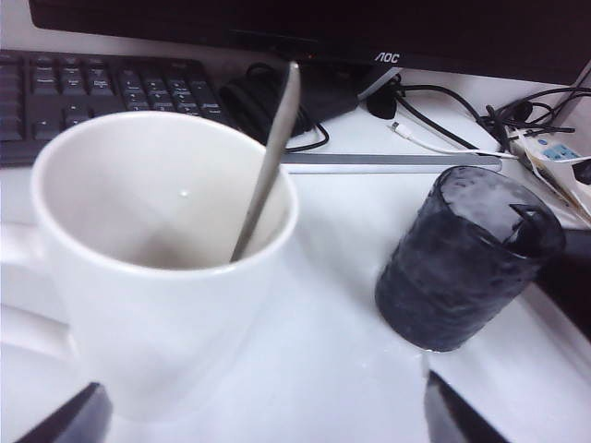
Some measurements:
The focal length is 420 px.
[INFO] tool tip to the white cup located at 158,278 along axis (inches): 1
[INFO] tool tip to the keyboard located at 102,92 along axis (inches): 11
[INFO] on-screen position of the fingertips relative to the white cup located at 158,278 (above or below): below
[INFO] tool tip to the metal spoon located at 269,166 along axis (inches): 3
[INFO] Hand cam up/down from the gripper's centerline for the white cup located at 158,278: up
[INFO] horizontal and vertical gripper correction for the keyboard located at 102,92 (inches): left 6, up 0
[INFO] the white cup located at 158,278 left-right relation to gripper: left
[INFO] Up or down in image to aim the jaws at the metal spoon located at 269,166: up
